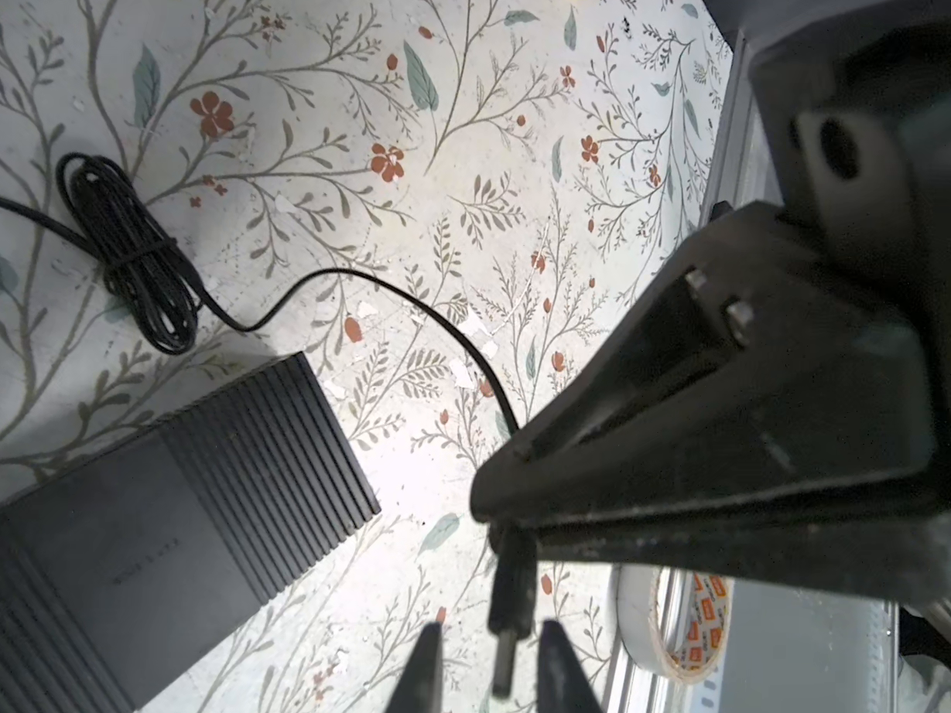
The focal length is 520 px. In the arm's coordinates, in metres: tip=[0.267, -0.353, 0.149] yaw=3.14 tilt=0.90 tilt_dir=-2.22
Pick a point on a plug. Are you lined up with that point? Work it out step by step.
Plug: at (509, 597)
Where the gripper would land if lowered vertically: (291, 570)
Error right in the picture ≈ 0.000 m
Error up in the picture ≈ 0.010 m (as if seen from straight overhead; perspective puts the point's pixel below the landing spot)
Picture right, in the arm's axes = (cos(yaw), sin(yaw)) = (cos(3.14), sin(3.14)) = (-1.000, 0.002)
Picture up, in the arm's axes = (-sin(yaw), cos(yaw)) = (-0.002, -1.000)
Move = error right * picture right + error up * picture up = 0.000 * (-1.000, 0.002) + 0.010 * (-0.002, -1.000) = (0.000, -0.010) m
New position = tip + move = (0.267, -0.353) + (0.000, -0.010) = (0.267, -0.363) m
Length of the move = sqrt(0.000^2 + (-0.010)^2) = 0.010 m
Lined up (within 0.02 m)? 0.010 < 0.02, so yes
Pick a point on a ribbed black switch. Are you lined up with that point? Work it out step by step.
Ribbed black switch: at (68, 558)
Where the gripper would land if lowered vertically: (291, 570)
Error right in the picture ≈ -0.061 m
Error up in the picture ≈ 0.009 m
Picture right, in the arm's axes = (cos(yaw), sin(yaw)) = (cos(3.14), sin(3.14)) = (-1.000, 0.002)
Picture up, in the arm's axes = (-sin(yaw), cos(yaw)) = (-0.002, -1.000)
Move = error right * picture right + error up * picture up = -0.061 * (-1.000, 0.002) + 0.009 * (-0.002, -1.000) = (0.061, -0.009) m
New position = tip + move = (0.267, -0.353) + (0.061, -0.009) = (0.328, -0.362) m
Length of the move = sqrt(0.061^2 + (-0.009)^2) = 0.062 m
Lined up (within 0.02 m)? 0.062 >= 0.02, so no
